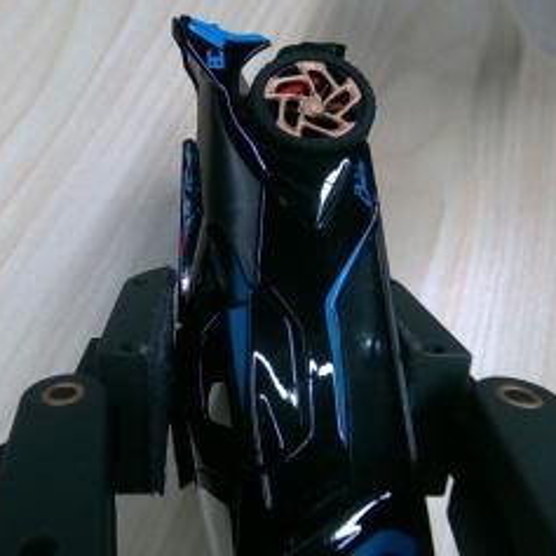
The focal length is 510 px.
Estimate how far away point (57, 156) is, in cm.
16.1
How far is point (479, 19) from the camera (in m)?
0.18
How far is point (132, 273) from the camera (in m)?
0.14
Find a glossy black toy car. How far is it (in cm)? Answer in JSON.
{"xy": [294, 437], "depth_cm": 6.8}
